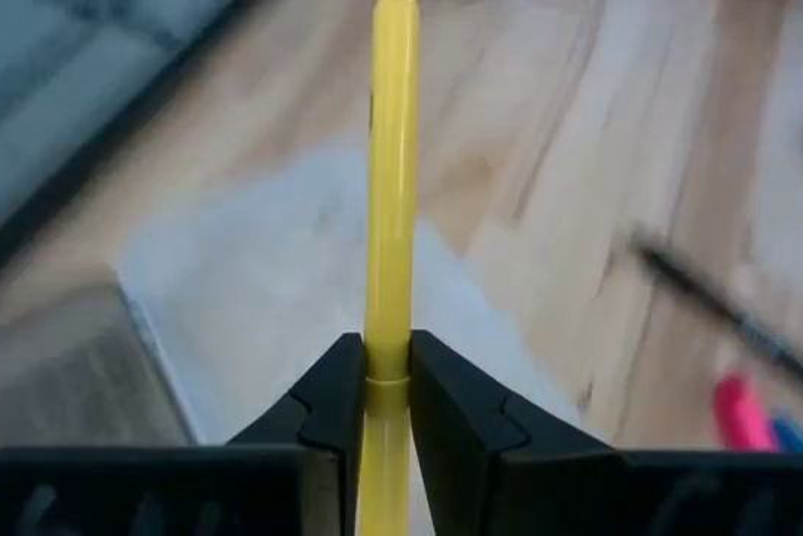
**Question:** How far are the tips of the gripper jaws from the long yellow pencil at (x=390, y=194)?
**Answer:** Approximately 1.5 in.

